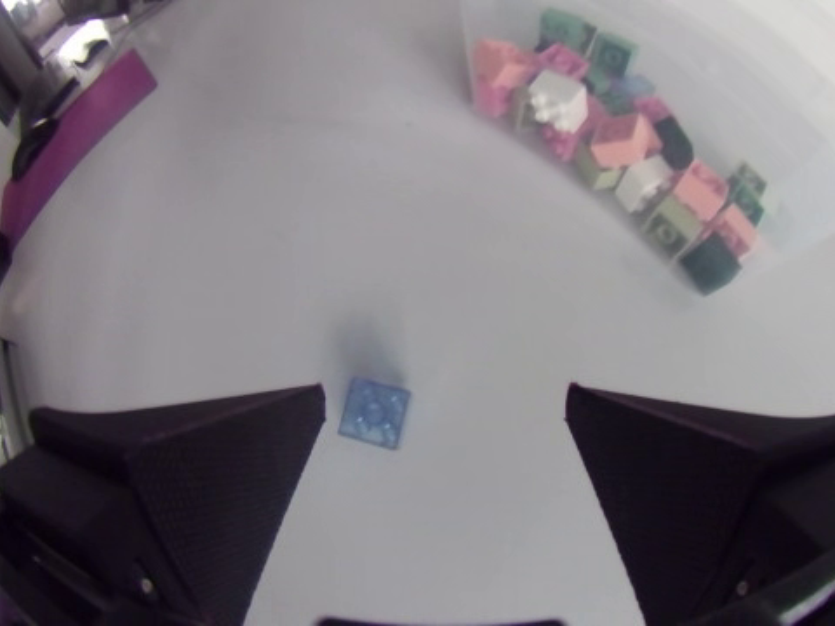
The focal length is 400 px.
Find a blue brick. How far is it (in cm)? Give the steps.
Pixel: (374, 409)
Endpoints: (344, 405), (402, 420)
Size in the image = √((402 − 344)² + (420 − 405)²) = 60 px
Physical size ≈ 3.1 cm
Distance = focal length × physical size / size in the image = 400 × 3.1 / 60 = 20.7 cm
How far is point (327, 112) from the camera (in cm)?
30.0
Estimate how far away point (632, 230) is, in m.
0.26
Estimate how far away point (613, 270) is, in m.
0.24
